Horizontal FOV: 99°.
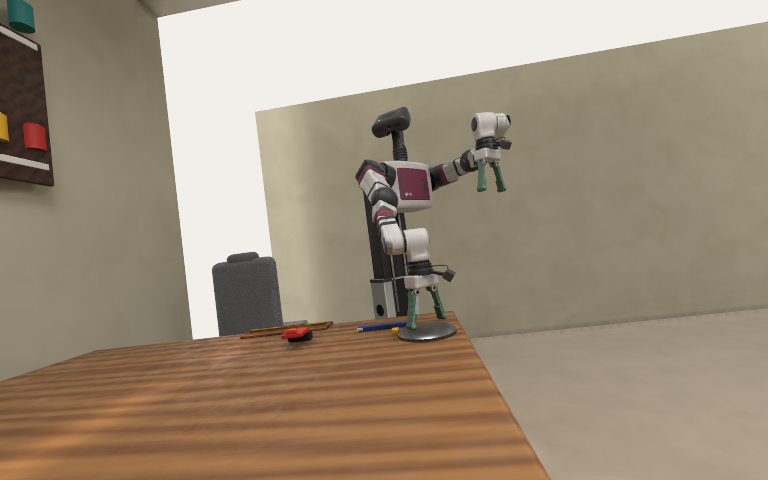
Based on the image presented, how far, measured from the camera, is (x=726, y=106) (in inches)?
125.23

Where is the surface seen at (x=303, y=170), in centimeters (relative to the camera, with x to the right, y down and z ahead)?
(-86.9, -75.0, 357.0)

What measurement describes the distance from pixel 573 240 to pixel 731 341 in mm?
1319

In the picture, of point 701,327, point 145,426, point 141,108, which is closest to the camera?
point 145,426

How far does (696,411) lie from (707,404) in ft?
0.368

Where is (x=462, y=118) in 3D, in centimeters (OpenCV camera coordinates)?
(81.2, -125.6, 341.9)

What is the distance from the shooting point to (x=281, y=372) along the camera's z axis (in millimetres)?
713

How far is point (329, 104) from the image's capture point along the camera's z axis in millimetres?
3557

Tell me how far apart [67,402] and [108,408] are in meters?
0.157

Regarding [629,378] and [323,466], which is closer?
[323,466]

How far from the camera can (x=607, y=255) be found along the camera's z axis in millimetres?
3257

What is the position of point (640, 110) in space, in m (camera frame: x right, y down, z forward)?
(2.524, -1.275, 3.255)

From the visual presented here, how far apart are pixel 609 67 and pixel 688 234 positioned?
180.5 centimetres

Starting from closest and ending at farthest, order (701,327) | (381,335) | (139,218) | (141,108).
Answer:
1. (381,335)
2. (139,218)
3. (141,108)
4. (701,327)

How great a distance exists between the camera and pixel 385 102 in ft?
11.480

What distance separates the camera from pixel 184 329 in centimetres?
200.6

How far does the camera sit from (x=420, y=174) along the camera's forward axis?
1446 mm

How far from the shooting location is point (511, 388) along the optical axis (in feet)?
7.103

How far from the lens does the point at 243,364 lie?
810mm

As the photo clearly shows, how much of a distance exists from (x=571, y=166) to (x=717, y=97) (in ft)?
4.894

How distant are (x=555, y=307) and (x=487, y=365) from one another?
1171 millimetres

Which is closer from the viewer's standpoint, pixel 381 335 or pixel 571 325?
pixel 381 335

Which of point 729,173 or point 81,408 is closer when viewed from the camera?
point 81,408
